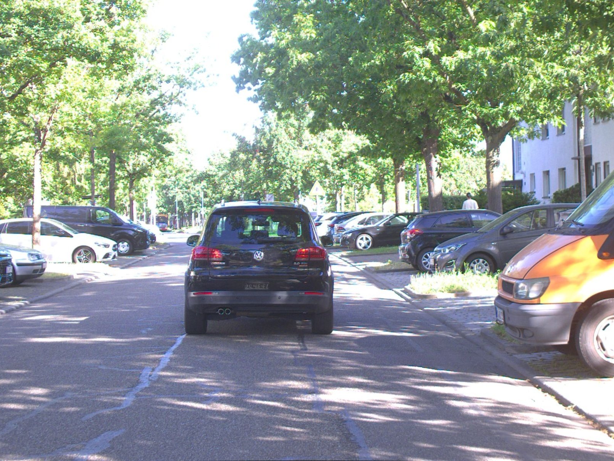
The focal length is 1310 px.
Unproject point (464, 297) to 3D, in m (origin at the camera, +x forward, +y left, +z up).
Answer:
(22.82, -2.73, -1.16)

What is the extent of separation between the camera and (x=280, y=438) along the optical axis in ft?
29.4

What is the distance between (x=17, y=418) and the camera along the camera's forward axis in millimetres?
9924

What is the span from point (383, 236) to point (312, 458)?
41505 mm

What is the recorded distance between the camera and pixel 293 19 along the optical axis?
162ft

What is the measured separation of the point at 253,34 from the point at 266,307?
4143 cm

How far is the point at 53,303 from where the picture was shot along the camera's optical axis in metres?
24.5

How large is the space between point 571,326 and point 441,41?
24772mm

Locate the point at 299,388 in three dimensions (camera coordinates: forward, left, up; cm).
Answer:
(1140, 7, -136)

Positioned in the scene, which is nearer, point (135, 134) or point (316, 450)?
point (316, 450)

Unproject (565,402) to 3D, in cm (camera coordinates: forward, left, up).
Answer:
(1094, -215, -142)

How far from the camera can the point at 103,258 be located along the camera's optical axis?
4095 centimetres

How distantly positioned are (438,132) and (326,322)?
3043 centimetres

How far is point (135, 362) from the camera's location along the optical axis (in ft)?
44.5

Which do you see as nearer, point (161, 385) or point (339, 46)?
point (161, 385)

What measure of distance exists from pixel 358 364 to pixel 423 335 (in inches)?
131

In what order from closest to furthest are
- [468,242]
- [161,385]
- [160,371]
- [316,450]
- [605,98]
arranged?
[316,450]
[161,385]
[160,371]
[605,98]
[468,242]

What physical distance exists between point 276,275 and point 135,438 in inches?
253

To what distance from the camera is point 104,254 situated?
4090 centimetres

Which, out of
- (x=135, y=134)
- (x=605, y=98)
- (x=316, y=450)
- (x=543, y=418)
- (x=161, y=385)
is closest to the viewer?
(x=316, y=450)

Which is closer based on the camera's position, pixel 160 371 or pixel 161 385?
pixel 161 385

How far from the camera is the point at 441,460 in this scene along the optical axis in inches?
320

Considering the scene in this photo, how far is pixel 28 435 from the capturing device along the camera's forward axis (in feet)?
29.9
